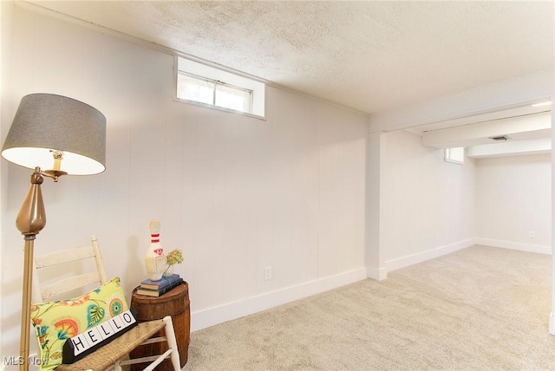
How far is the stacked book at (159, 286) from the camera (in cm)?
168.3
